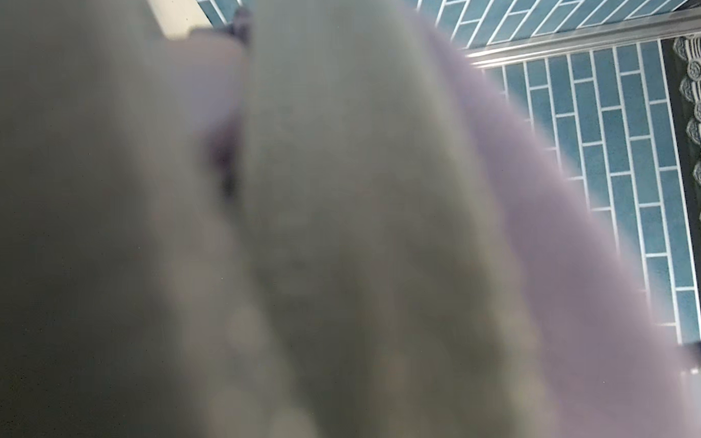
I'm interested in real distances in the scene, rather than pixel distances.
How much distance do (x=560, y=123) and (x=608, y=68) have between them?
13.5cm

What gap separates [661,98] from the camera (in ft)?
2.595

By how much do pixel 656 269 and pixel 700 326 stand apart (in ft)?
0.384

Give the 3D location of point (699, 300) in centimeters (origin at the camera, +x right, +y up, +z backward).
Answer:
(64.7, -14.5, -76.0)

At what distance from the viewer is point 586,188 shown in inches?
30.66

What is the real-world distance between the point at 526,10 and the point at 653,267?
1.701 feet

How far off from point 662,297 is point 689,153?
0.867 ft

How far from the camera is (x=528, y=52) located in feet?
2.574

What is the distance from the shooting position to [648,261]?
0.767m

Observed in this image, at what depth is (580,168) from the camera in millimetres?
781

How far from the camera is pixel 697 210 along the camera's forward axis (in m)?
0.775

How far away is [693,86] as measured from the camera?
0.792 metres

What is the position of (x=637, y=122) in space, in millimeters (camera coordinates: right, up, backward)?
(555, 178, -788)

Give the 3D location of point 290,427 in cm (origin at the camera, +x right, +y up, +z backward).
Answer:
(-0.9, -3.0, -5.1)

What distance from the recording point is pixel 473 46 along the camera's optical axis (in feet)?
2.491

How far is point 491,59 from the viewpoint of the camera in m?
0.789

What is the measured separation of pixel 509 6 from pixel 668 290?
58.7 centimetres

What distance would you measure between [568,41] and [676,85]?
218 millimetres
